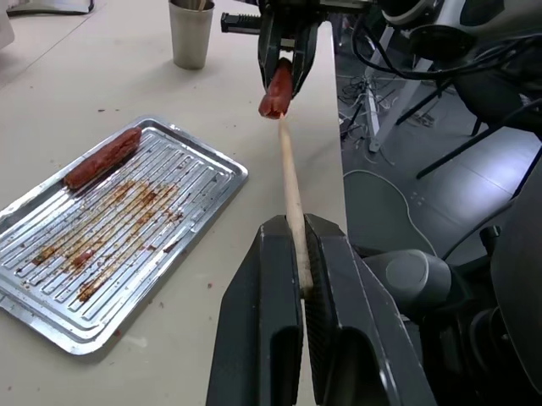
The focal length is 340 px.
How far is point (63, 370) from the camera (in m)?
0.213
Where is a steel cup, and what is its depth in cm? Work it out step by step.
Position in the image: (190, 32)
Endpoints: (171, 35), (209, 35)
Apparent span = 209 - 171 = 38 px
Physical span: about 4.9 cm
Depth = focal length * physical span / apparent span = 340 * 4.9 / 38 = 43.8 cm
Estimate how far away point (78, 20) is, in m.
0.499
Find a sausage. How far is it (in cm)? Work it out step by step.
Position in the image: (277, 85)
Endpoints: (270, 85), (292, 95)
Apparent span = sqrt((292 - 270)^2 + (95 - 85)^2) = 24 px
Physical span: about 1.6 cm
Depth = focal length * physical span / apparent span = 340 * 1.6 / 24 = 22.7 cm
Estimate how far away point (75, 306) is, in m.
0.234
